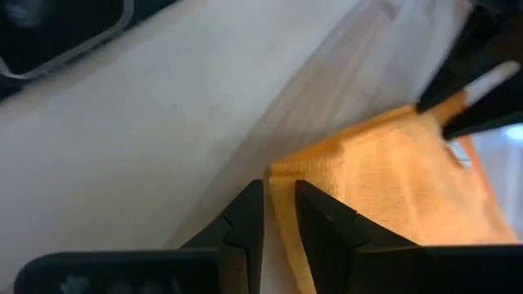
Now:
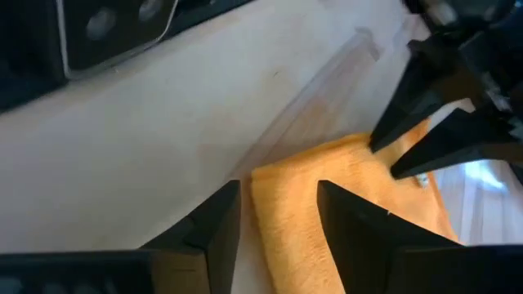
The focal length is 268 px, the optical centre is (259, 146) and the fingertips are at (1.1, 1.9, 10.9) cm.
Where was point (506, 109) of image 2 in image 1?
out of view
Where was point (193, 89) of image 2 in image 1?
[174, 78]
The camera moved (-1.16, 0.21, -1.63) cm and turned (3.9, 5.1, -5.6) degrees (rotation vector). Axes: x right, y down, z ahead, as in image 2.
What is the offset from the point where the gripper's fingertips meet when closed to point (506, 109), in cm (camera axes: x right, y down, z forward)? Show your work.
In image 1: out of view, so can't triangulate
Depth ~ 16.3 cm
Right of the camera ~ 15.2 cm
Down from the camera ~ -2.3 cm
From the fingertips = (right, down, depth) - fingertips = (15.2, -2.3, 16.3) - (1.1, 1.9, 10.9) = (14.1, -4.2, 5.4) cm
Would closing now pinch that exact spot? no
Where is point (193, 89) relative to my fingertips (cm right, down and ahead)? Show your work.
In image 1: (174, 78)
Lens distortion: small
With the camera's turn undone = (174, 78) rotated by (-3.9, -5.1, 5.6) degrees = (155, 86)
Disparity in x = 155 - 193 = -38 px
Pixels from centre = 155 - 259 = -104 px
Depth = (focal length * move right - pixels from centre * move ahead) / disparity = (268 * (-1.16) - (-104) * (-1.63)) / (-38) = (-310.88 - 169.52) / (-38) = -480.4 / (-38) = 12.6 cm
Right of the camera = (x - centre x) * depth / focal length = (193 - 259) * 12.6 / 268 = -3.1 cm
Down from the camera = (y - centre y) * depth / focal length = (89 - 146) * 12.6 / 268 = -2.7 cm
From the fingertips = (right, down, depth) - fingertips = (-3.1, -2.7, 12.6) - (1.1, 1.9, 10.9) = (-4.2, -4.6, 1.7) cm
Would closing now pinch that exact spot? no
